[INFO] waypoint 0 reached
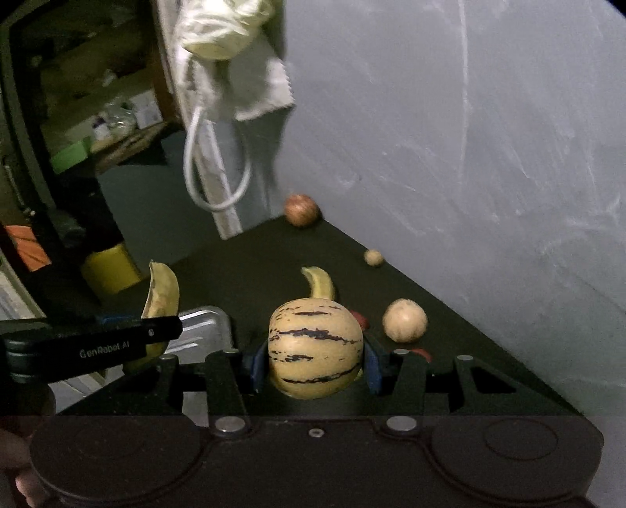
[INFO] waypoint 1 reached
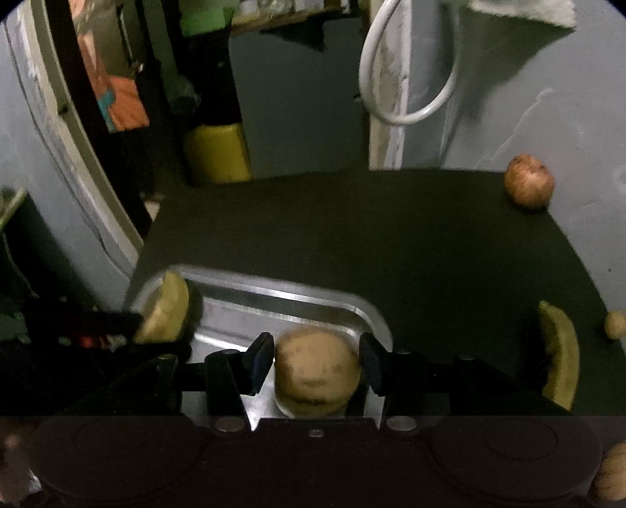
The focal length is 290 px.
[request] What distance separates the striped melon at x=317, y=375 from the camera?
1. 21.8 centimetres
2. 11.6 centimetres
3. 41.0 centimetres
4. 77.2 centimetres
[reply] 2.
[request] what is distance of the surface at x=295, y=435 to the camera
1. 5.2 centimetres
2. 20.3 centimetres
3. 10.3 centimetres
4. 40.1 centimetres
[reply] 1.
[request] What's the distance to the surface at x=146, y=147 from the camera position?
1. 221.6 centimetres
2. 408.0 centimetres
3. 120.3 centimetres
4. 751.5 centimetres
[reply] 3.
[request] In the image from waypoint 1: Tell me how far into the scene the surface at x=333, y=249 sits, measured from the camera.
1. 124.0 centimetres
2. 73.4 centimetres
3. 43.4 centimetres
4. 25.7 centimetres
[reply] 4.
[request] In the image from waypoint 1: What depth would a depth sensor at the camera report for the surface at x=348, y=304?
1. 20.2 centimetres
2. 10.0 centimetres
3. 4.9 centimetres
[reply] 1.
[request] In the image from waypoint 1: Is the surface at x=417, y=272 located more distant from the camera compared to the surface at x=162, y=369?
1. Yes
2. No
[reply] 1.
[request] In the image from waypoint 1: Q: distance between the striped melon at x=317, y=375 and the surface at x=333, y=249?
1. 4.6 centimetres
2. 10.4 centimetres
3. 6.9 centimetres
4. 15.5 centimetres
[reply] 4.
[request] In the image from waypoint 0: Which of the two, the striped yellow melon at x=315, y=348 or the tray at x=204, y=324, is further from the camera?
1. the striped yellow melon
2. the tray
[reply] 2.
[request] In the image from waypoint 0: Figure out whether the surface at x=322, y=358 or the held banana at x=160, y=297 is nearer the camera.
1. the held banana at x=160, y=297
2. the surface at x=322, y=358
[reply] 2.
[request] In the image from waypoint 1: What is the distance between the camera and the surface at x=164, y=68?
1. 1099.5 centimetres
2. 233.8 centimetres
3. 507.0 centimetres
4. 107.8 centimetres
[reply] 4.
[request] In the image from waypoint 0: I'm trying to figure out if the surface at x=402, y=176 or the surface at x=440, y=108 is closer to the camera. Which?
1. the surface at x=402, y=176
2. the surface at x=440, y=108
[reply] 2.
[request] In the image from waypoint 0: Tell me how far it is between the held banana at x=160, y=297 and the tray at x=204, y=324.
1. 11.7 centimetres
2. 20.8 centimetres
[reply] 2.
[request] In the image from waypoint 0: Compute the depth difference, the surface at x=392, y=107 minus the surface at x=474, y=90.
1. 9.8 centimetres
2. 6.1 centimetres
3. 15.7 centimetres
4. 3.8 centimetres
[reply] 1.
